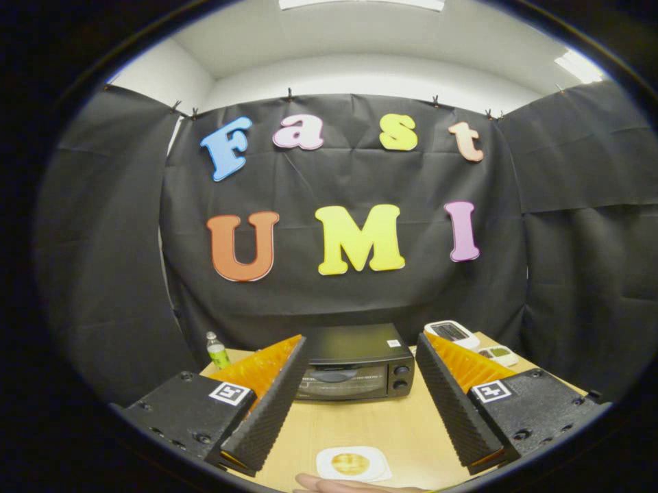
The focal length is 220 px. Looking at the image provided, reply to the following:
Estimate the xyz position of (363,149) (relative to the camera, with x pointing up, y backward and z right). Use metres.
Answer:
(0.505, -0.922, 0.141)

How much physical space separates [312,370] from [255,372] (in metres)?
0.414

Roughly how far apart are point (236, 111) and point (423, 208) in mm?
1120

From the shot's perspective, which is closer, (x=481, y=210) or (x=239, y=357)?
(x=239, y=357)

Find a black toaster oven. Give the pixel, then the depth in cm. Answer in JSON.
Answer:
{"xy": [354, 362], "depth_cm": 42.6}

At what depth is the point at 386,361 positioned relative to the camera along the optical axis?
41.9 cm

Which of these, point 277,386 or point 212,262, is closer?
point 277,386

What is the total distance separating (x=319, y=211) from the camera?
90.5 cm

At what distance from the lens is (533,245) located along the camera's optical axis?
804 millimetres

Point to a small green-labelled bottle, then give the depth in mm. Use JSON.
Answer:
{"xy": [216, 350], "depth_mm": 550}

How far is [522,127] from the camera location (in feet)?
2.406

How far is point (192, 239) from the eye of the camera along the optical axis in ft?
2.780

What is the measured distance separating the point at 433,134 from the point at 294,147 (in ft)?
2.306

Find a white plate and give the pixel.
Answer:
(351, 463)

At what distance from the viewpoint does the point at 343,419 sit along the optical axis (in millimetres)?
394

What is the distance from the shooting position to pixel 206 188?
891 millimetres

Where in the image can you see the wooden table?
(397, 425)

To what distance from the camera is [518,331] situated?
0.830 meters

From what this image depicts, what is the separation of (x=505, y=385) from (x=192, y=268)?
101.9 centimetres

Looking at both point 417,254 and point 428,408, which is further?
point 417,254

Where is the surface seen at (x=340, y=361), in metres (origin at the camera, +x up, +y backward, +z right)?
(-0.290, -0.437, 0.018)
